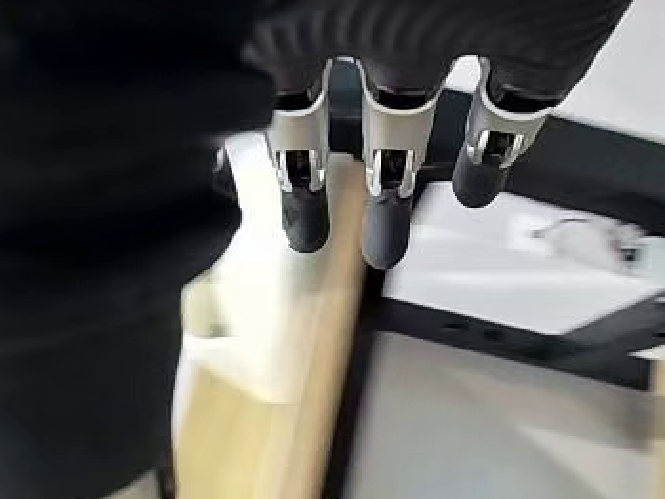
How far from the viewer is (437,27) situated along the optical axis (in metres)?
0.073

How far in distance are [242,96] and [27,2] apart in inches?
0.83

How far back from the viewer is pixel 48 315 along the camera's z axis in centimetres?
4.9

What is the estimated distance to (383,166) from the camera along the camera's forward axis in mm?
145

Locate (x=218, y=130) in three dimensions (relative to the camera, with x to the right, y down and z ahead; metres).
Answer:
(-0.011, -0.012, 0.057)

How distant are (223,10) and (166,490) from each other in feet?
0.170

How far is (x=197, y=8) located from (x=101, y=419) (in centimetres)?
3.9

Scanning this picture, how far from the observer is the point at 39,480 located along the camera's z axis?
0.174 ft

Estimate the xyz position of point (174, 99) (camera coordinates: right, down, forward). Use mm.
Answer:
(-14, -13, 51)

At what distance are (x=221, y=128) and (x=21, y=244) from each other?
2.1cm

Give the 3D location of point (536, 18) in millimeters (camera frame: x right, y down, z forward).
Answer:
(26, -30, 74)

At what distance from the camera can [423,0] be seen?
0.221 feet

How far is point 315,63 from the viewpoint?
8.4 centimetres

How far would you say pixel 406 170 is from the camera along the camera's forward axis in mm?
146

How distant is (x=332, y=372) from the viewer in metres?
0.233

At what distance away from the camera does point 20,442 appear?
0.169 feet

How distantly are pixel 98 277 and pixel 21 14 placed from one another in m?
0.021
